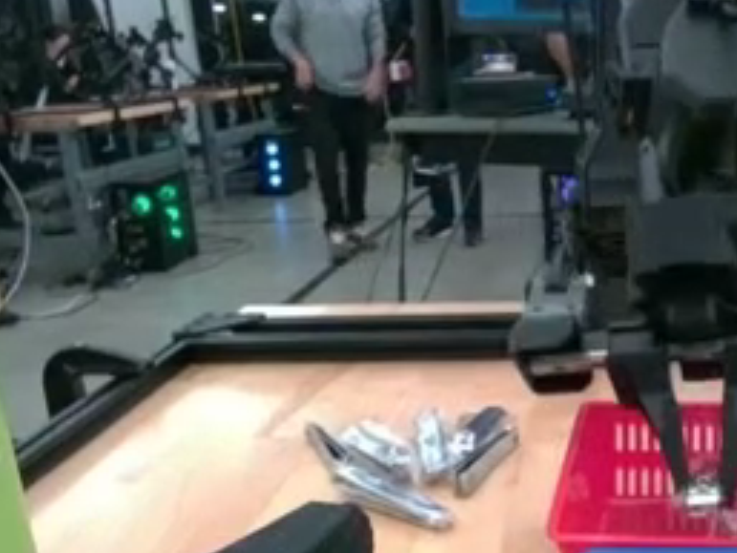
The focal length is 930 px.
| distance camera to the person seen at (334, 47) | 15.5 feet. |
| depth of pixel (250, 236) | 16.4 feet. |
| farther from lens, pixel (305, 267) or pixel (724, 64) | Pixel (305, 267). |
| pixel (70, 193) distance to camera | 14.1 feet. |
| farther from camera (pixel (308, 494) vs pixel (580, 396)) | Pixel (580, 396). |
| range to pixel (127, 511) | 1.9 feet. |
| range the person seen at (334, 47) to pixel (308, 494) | 14.2 feet. |
